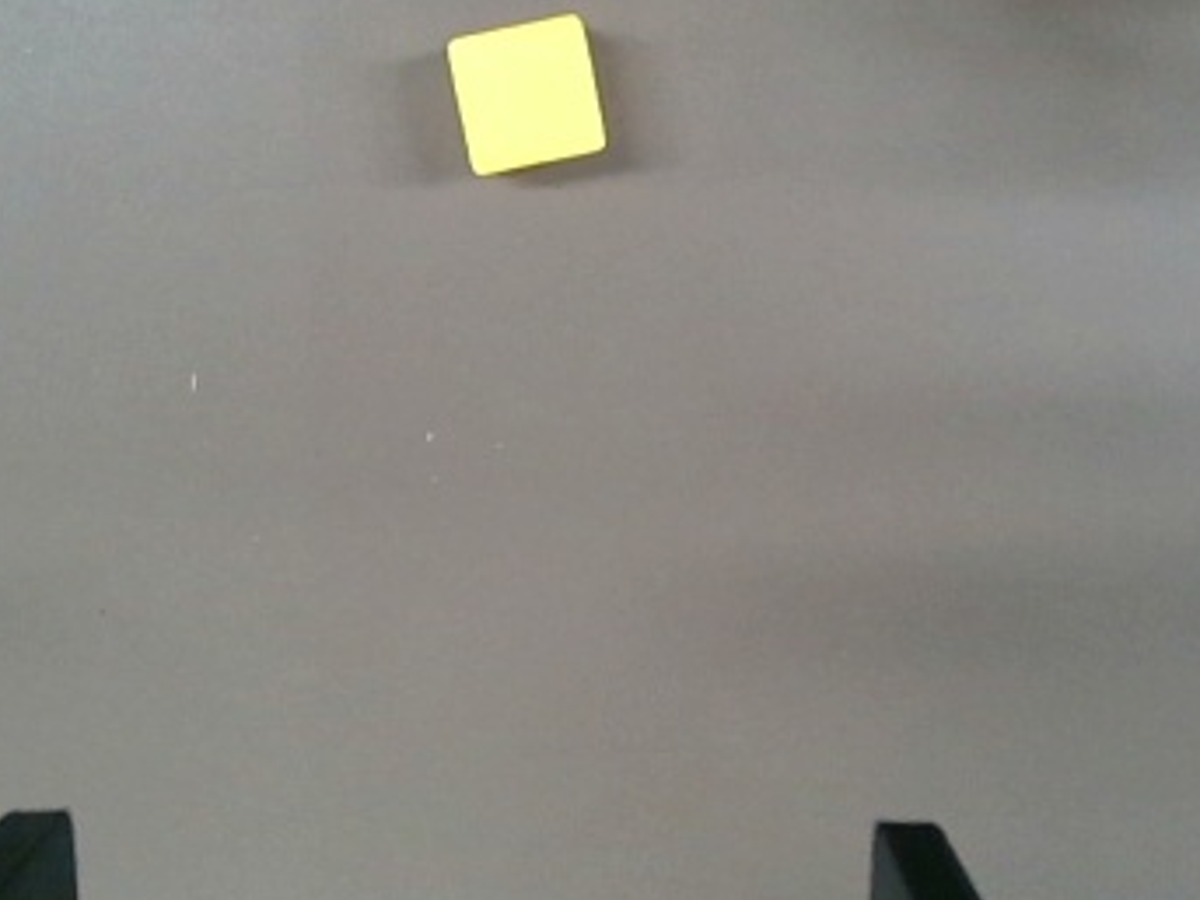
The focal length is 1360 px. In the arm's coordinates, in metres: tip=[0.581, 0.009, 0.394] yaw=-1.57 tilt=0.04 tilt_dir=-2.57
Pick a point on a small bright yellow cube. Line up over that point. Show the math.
Small bright yellow cube: at (523, 78)
Spot straight below the gripper: (518, 364)
Gap right in the picture ≈ 0.003 m
Gap up in the picture ≈ 0.112 m
Picture right, in the arm's axes = (cos(yaw), sin(yaw)) = (cos(-1.57), sin(-1.57)) = (0.001, -1.000)
Picture up, in the arm's axes = (-sin(yaw), cos(yaw)) = (1.000, 0.001)
Move = gap right × picture right + gap up × picture up = 0.003 × (0.001, -1.000) + 0.112 × (1.000, 0.001) = (0.112, -0.003) m
Target = tip + move = (0.581, 0.009) + (0.112, -0.003) = (0.693, 0.006) m
Distance to move = √(0.112² + (-0.003)²) = 0.112 m
Lined up before the move (within 0.02 m)? 0.112 ≥ 0.02, so no
